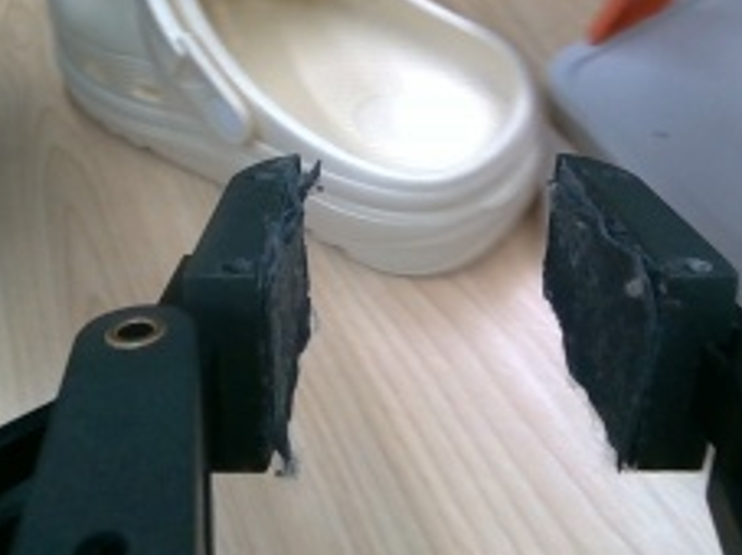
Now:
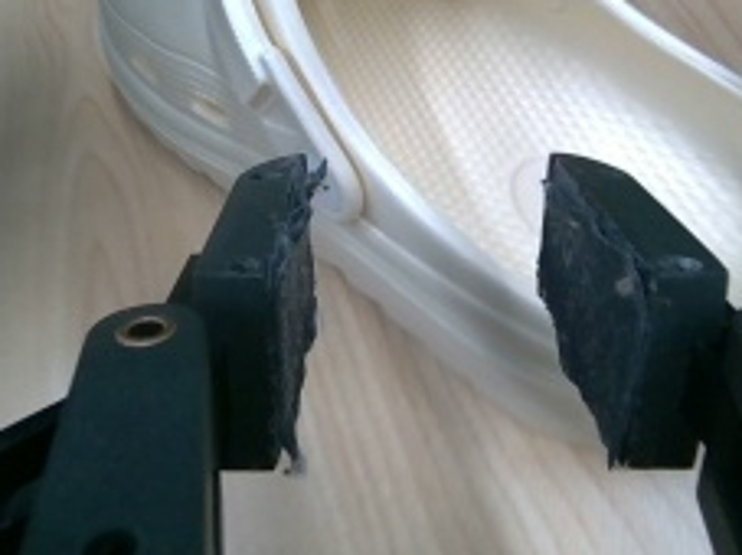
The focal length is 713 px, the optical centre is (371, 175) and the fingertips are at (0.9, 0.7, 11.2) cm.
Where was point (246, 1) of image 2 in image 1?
[166, 5]
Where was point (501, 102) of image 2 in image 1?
[348, 69]
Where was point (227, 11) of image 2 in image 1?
[153, 11]
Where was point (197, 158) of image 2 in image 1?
[141, 134]
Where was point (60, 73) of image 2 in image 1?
[23, 93]
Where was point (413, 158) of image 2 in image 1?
[291, 102]
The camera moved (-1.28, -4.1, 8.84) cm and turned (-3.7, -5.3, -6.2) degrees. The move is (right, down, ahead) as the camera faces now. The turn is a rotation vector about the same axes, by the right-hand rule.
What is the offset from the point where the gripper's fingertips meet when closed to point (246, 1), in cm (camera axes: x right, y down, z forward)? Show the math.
In image 1: (166, 5)
Lens distortion: small
Corrected for the turn = (166, 5) rotated by (3.7, 5.3, 6.2) degrees = (254, -58)
Shift in y = -58 - 1 = -59 px
Pixels from centre = -58 - 175 = -233 px
Depth = (focal length * move down - pixels from centre * move ahead) / shift = (713 * (-4.1) - (-233) * 8.84) / (-59) = (-2923.3 - (-2059.72)) / (-59) = -863.58 / (-59) = 14.6 cm
Right of the camera = (x - centre x) * depth / focal length = (246 - 371) * 14.6 / 713 = -2.6 cm
Down from the camera = (y - centre y) * depth / focal length = (1 - 175) * 14.6 / 713 = -3.6 cm
Offset = (right, down, depth) - fingertips = (-2.6, -3.6, 14.6) - (0.9, 0.7, 11.2) = (-3.5, -4.3, 3.4) cm
Is that point where the fingertips would close? no
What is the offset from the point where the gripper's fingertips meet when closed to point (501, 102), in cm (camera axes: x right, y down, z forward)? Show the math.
In image 1: (348, 69)
Lens distortion: small
Corrected for the turn = (348, 69) rotated by (3.7, 5.3, 6.2) degrees = (428, 23)
Shift in y = 23 - 102 = -79 px
Pixels from centre = 23 - 175 = -152 px
Depth = (focal length * move down - pixels from centre * move ahead) / shift = (713 * (-4.1) - (-152) * 8.84) / (-79) = (-2923.3 - (-1343.68)) / (-79) = -1579.62 / (-79) = 20.0 cm
Right of the camera = (x - centre x) * depth / focal length = (501 - 371) * 20.0 / 713 = 3.6 cm
Down from the camera = (y - centre y) * depth / focal length = (102 - 175) * 20.0 / 713 = -2.0 cm
Offset = (right, down, depth) - fingertips = (3.6, -2.0, 20.0) - (0.9, 0.7, 11.2) = (2.7, -2.7, 8.8) cm
Is that point where the fingertips would close? no
